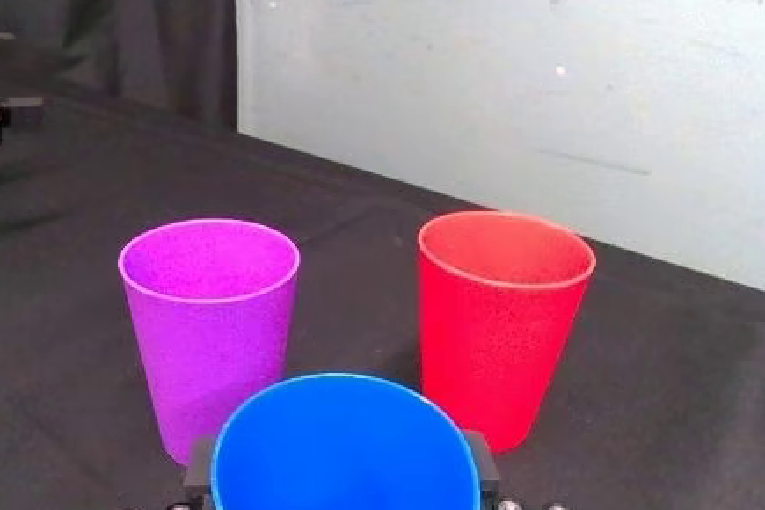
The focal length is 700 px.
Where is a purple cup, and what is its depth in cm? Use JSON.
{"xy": [210, 327], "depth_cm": 22.2}
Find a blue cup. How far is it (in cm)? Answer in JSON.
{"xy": [340, 493], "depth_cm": 18.8}
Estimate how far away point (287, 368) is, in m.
0.323
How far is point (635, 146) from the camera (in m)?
0.689
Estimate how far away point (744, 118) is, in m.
0.619
